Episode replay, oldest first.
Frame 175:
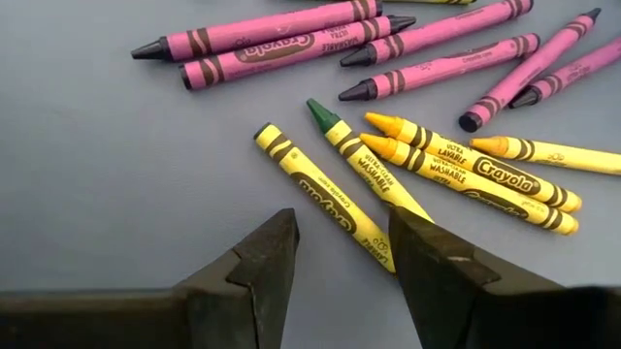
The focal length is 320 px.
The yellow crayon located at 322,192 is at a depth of 107mm.
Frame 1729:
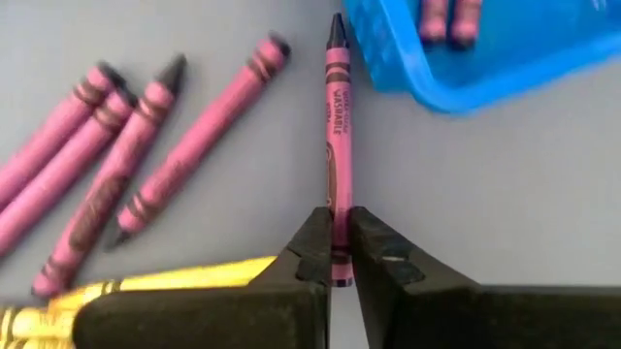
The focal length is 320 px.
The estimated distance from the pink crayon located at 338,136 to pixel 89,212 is 88mm.
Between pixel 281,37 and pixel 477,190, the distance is 91mm.
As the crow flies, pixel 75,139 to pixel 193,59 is 48mm.
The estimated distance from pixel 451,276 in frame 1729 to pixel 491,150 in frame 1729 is 72mm.
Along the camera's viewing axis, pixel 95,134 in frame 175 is 103mm out.
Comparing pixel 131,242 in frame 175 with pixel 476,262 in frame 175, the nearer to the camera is pixel 476,262 in frame 175.
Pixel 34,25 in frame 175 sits 104mm from the camera.
